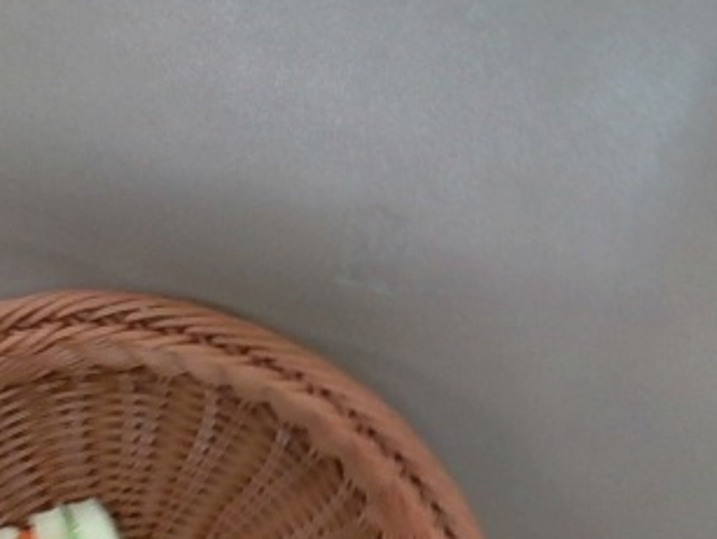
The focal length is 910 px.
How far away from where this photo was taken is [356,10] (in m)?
0.353

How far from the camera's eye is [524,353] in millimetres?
375

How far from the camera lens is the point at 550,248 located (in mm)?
371

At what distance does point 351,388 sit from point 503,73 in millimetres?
138

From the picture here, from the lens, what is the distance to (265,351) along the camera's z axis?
307mm

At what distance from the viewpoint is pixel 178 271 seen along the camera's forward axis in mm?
360

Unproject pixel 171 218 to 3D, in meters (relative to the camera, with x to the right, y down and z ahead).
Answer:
(-0.075, -0.020, 0.357)

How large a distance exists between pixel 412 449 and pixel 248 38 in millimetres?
167

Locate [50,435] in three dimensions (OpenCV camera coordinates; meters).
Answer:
(-0.123, 0.066, 0.348)

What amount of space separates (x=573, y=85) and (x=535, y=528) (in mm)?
181

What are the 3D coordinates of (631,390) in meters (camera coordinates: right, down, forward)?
(0.110, 0.050, 0.381)

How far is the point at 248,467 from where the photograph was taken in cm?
35.7

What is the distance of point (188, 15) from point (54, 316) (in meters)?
0.129

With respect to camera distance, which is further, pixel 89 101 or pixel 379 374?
pixel 379 374

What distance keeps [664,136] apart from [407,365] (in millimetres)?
133

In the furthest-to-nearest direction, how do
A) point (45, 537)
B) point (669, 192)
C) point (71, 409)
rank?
1. point (669, 192)
2. point (71, 409)
3. point (45, 537)

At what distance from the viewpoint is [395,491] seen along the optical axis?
1.045 feet

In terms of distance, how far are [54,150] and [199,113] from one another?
59mm

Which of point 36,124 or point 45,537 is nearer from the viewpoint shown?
point 45,537

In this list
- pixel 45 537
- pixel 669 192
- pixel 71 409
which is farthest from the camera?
pixel 669 192

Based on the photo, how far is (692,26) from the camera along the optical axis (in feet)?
1.193

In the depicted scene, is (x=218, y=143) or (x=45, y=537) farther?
(x=218, y=143)

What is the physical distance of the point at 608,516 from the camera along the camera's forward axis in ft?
1.270
